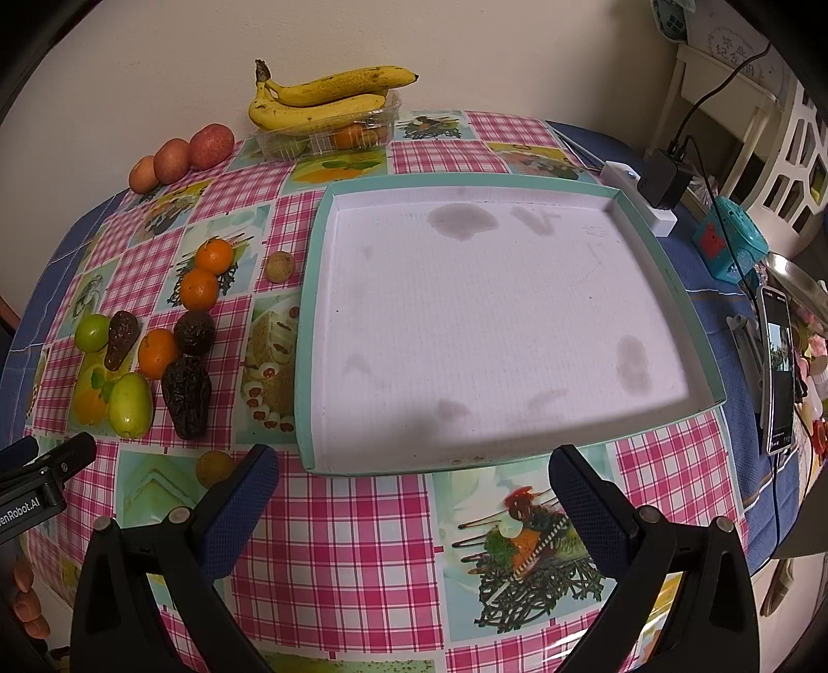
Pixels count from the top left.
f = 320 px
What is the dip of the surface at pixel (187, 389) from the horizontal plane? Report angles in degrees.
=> 43°
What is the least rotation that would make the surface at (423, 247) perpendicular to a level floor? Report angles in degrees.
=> 89°
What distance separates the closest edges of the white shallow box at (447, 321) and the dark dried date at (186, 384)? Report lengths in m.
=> 0.069 meters
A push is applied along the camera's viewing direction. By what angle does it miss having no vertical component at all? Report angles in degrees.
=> 59°
